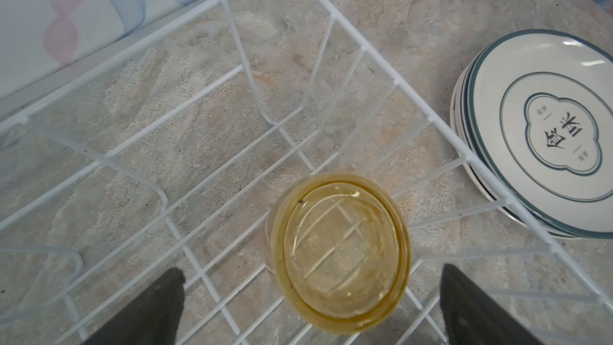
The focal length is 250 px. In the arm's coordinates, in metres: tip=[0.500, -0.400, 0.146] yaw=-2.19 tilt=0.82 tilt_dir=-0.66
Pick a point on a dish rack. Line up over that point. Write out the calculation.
Dish rack: at (318, 110)
Spot straight below the gripper: (303, 277)
Gap right in the image ≈ 0.021 m
Gap up in the image ≈ 0.128 m
Image right, in the arm's axes = (cos(yaw), sin(yaw)) = (cos(-2.19), sin(-2.19)) = (-0.580, -0.814)
Image up, in the arm's axes = (-sin(yaw), cos(yaw)) = (0.814, -0.580)
Move = gap right * image right + gap up * image up = 0.021 * (-0.580, -0.814) + 0.128 * (0.814, -0.580) = (0.092, -0.091) m
Target = tip + move = (0.500, -0.400) + (0.092, -0.091) = (0.592, -0.491) m
Length of the move = sqrt(0.092^2 + (-0.091)^2) = 0.129 m
Lined up already (within 0.02 m)? 0.129 >= 0.02, so no
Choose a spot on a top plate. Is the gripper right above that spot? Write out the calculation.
Top plate: at (570, 132)
Spot straight below the gripper: (303, 277)
Gap right in the image ≈ 0.252 m
Gap up in the image ≈ 0.098 m
Image right, in the arm's axes = (cos(yaw), sin(yaw)) = (cos(-2.19), sin(-2.19)) = (-0.580, -0.814)
Image up, in the arm's axes = (-sin(yaw), cos(yaw)) = (0.814, -0.580)
Move = gap right * image right + gap up * image up = 0.252 * (-0.580, -0.814) + 0.098 * (0.814, -0.580) = (-0.066, -0.262) m
Target = tip + move = (0.500, -0.400) + (-0.066, -0.262) = (0.434, -0.662) m
Length of the move = sqrt((-0.066)^2 + (-0.262)^2) = 0.270 m
Lined up (within 0.02 m)? 0.270 >= 0.02, so no
